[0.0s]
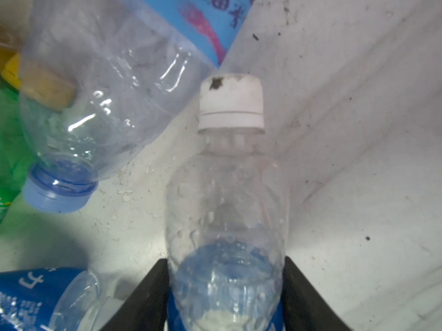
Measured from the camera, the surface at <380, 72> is 104 millimeters away.
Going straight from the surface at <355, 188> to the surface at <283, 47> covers 92 millimeters.
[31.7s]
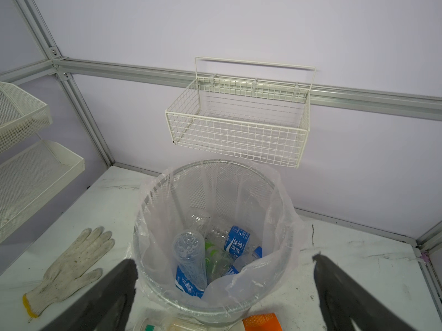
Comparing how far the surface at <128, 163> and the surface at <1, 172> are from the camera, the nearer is the surface at <1, 172>.
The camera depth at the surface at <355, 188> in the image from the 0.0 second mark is 116 millimeters.
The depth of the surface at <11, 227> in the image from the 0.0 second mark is 149 millimeters.
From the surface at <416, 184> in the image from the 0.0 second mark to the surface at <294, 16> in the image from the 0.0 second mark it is 119 millimeters.
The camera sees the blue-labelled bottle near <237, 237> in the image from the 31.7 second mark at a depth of 452 millimeters.
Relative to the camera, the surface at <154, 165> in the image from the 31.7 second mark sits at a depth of 782 millimeters.
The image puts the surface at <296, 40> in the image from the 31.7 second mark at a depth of 356 millimeters.
